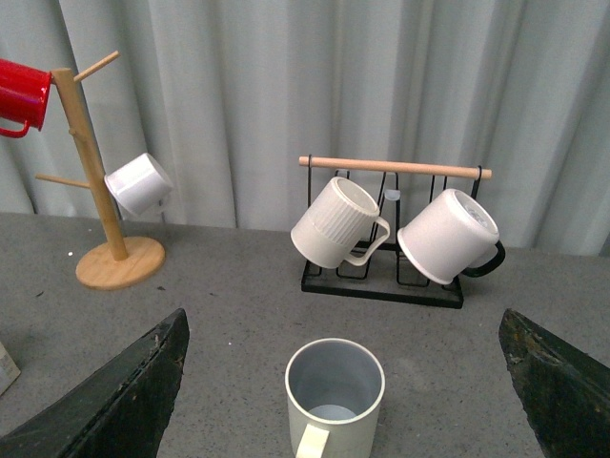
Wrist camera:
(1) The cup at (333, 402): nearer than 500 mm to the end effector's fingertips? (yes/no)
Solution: yes
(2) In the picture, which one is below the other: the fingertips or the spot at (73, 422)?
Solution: the spot at (73, 422)
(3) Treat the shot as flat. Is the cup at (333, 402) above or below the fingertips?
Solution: below
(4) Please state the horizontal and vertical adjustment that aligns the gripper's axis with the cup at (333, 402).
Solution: right by 20 mm; down by 275 mm
